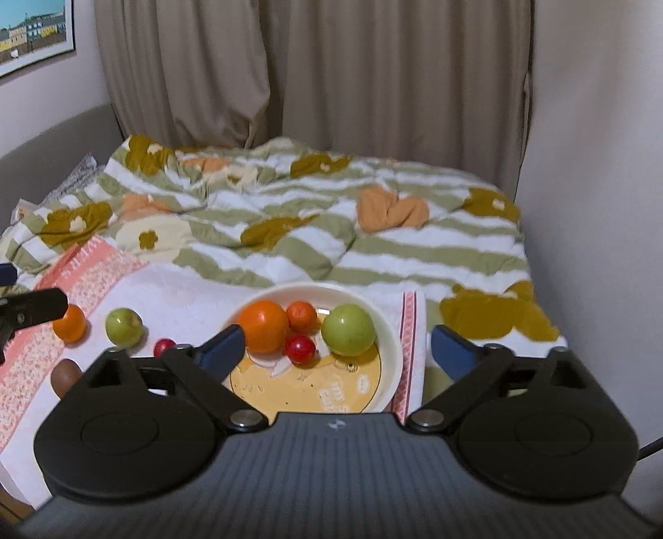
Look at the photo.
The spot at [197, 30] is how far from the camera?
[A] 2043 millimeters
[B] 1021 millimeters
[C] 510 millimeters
B
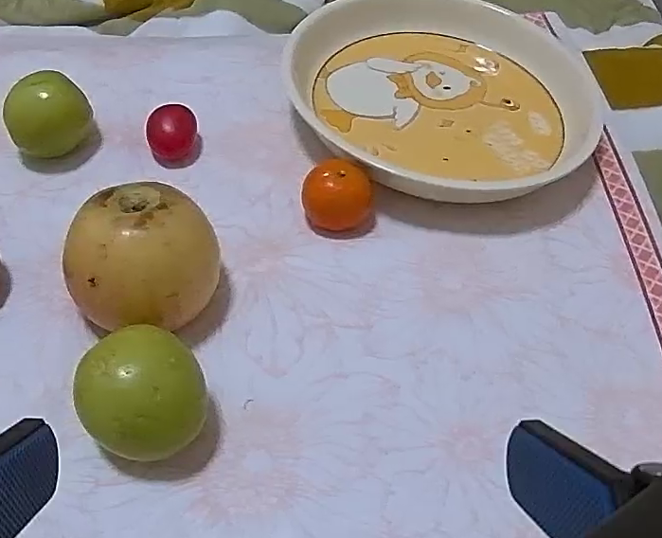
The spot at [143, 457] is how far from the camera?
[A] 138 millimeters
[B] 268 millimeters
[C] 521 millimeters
B
